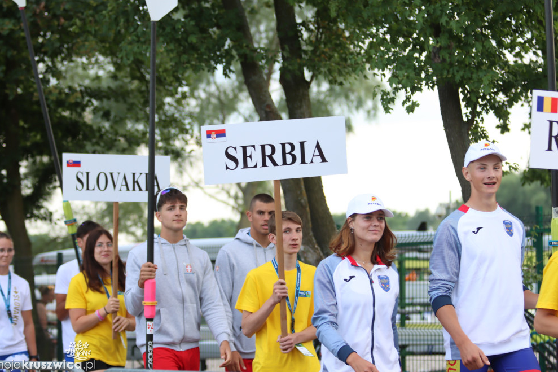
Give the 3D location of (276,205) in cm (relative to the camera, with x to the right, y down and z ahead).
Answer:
(-2, 14, 937)

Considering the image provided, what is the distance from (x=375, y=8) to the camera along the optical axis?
16249 millimetres

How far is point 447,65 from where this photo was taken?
15329mm

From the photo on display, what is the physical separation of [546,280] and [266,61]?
13.8 meters

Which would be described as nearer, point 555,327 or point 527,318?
point 555,327

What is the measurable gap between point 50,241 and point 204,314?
176 ft

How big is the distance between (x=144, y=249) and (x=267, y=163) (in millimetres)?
1654

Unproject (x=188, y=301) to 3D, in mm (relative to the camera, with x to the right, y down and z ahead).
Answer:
(-732, 933, 10992)

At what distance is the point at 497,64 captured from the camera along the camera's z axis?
635 inches

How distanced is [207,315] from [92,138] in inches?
868

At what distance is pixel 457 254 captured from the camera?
8502 mm

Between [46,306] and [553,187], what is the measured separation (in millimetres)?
17224

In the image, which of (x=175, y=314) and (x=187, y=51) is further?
(x=187, y=51)

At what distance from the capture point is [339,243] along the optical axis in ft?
28.9

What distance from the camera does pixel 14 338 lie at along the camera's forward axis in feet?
45.9

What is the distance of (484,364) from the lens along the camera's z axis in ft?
27.1

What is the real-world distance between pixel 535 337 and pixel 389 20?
4.94 metres

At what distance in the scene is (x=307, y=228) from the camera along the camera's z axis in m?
19.9

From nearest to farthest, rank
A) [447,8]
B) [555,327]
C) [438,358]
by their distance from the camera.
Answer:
[555,327], [447,8], [438,358]

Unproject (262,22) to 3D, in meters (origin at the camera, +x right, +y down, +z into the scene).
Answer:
(-0.64, -6.18, 51.40)

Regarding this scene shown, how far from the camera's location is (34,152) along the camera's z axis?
31397 mm

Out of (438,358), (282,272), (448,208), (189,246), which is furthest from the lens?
(448,208)

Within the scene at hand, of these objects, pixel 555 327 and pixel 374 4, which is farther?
pixel 374 4
